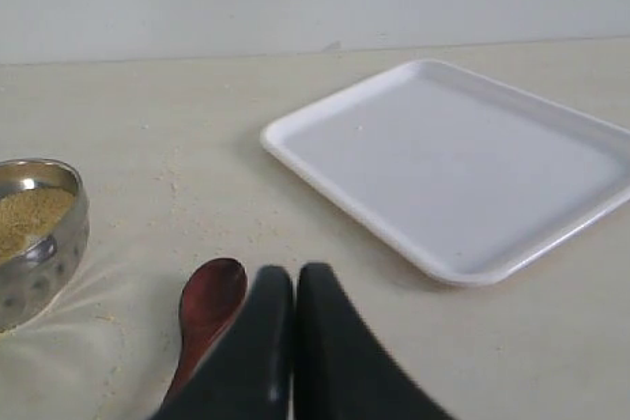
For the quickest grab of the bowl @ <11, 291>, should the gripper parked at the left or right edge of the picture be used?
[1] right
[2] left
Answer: 2
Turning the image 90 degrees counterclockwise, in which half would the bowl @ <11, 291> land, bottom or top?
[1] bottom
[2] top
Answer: 1
